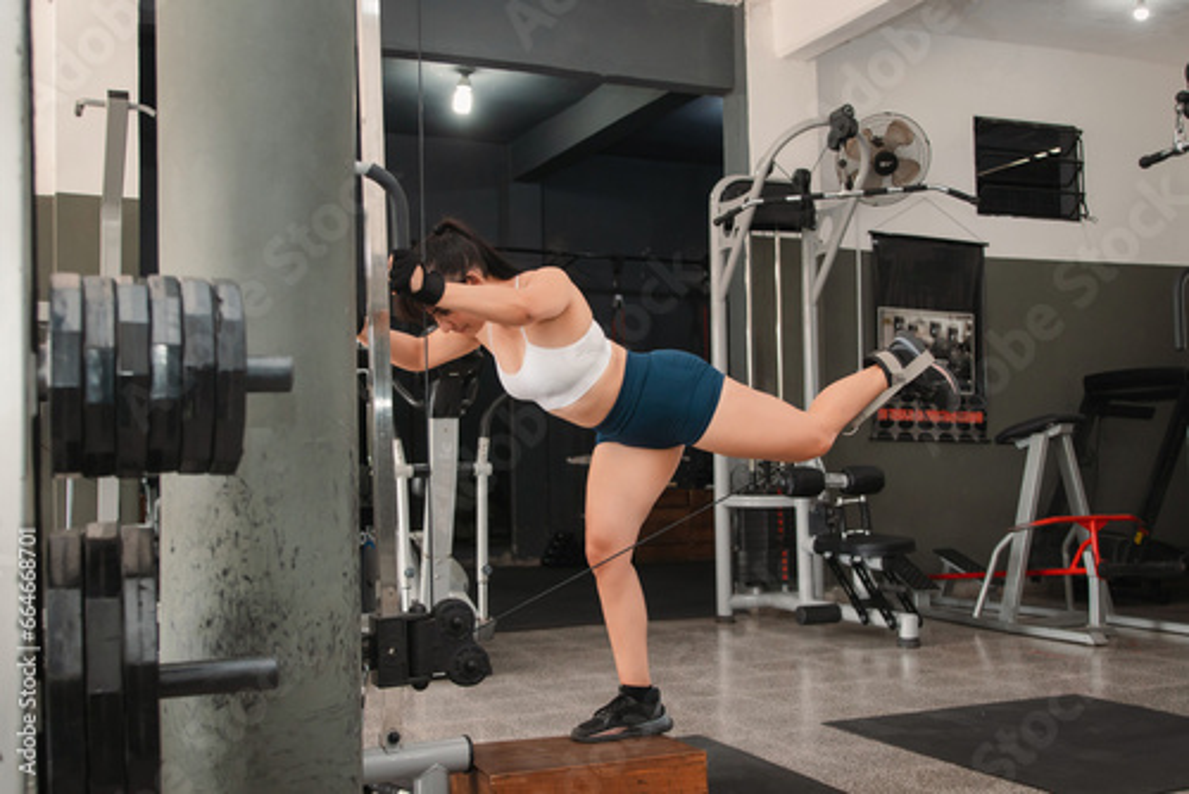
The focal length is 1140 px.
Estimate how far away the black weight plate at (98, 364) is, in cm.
102.5
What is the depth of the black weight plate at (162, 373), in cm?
104.7
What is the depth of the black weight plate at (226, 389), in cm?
107.7
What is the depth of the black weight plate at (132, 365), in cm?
103.6
